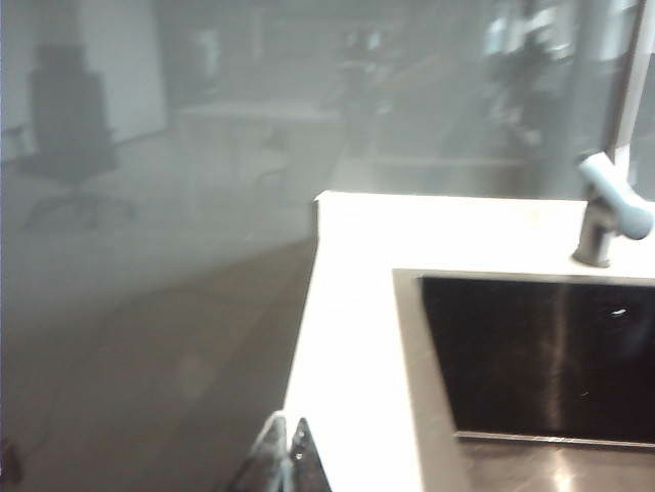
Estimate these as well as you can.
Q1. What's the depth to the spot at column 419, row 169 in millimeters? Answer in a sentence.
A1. The camera is separated from the spot at column 419, row 169 by 625 mm.

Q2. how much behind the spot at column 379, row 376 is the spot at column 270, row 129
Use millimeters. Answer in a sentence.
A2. The spot at column 270, row 129 sits deeper in the scene than the spot at column 379, row 376, by 293 mm.

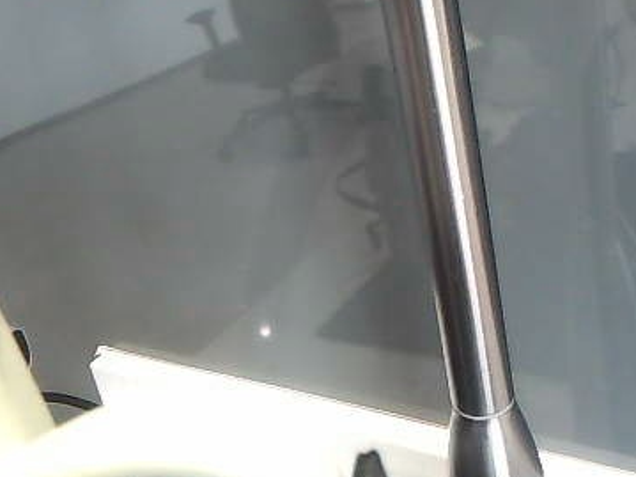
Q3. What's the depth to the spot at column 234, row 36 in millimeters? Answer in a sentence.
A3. The camera is separated from the spot at column 234, row 36 by 384 mm.

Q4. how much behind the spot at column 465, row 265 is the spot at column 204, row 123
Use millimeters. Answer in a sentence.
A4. The spot at column 204, row 123 sits deeper in the scene than the spot at column 465, row 265, by 146 mm.

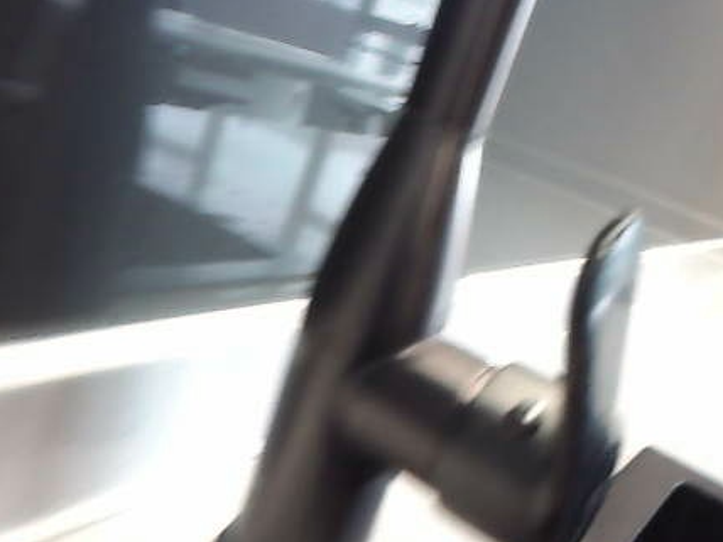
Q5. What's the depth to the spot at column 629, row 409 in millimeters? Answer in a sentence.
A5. The camera is separated from the spot at column 629, row 409 by 477 mm.

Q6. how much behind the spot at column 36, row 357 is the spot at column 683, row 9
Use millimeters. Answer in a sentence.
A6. The spot at column 683, row 9 sits deeper in the scene than the spot at column 36, row 357, by 374 mm.

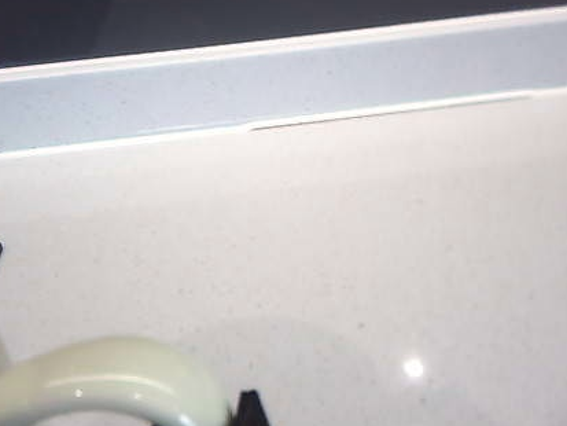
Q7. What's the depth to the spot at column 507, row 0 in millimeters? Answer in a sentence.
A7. The camera is separated from the spot at column 507, row 0 by 411 mm.

